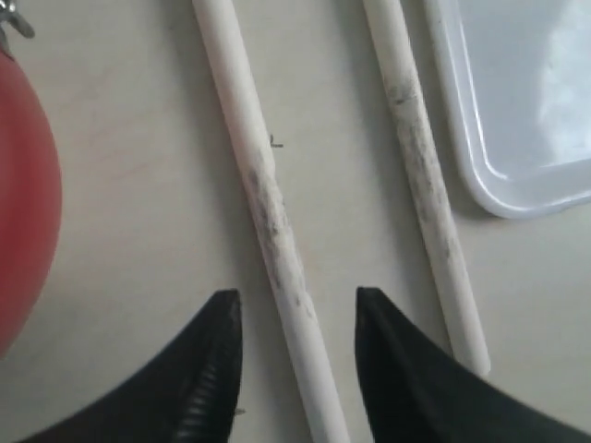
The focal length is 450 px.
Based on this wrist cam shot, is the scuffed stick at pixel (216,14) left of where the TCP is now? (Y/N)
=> Y.
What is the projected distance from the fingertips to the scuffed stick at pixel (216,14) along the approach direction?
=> Around 8.2 centimetres to go.
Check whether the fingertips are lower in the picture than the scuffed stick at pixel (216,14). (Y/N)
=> Y.
